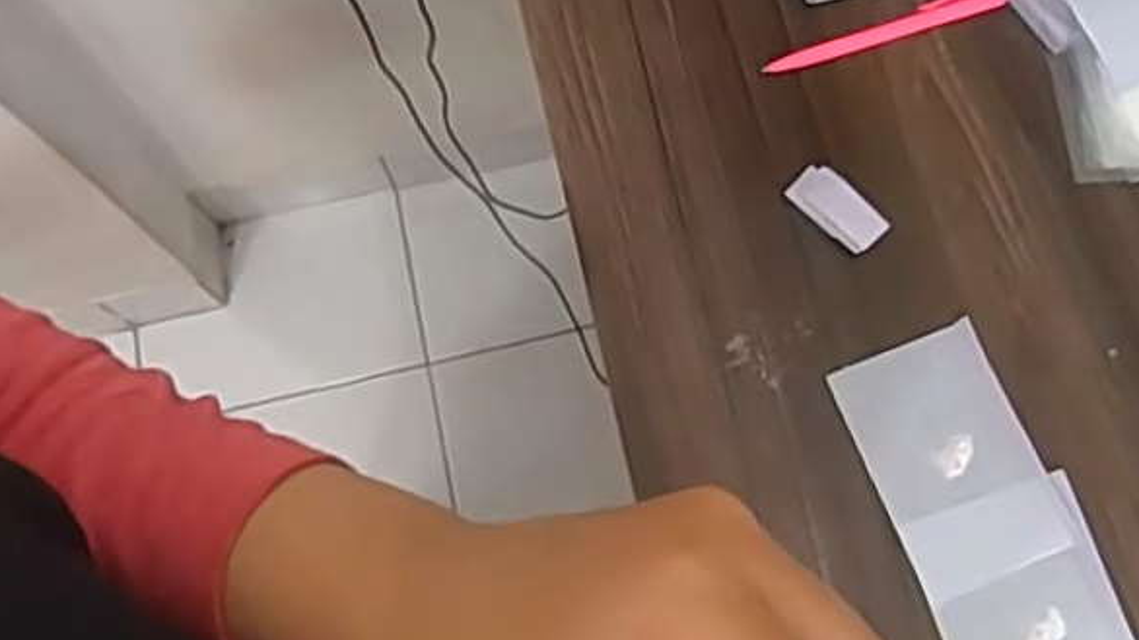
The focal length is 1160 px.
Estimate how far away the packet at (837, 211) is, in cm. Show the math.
Endpoints: (799, 175), (876, 245)
Physical span ≈ 5.1 cm
Span in pixels = √((876 − 799)² + (245 − 175)²) = 104 px
Depth = focal length × physical span / span in pixels = 1160 × 5.1 / 104 = 56.9 cm
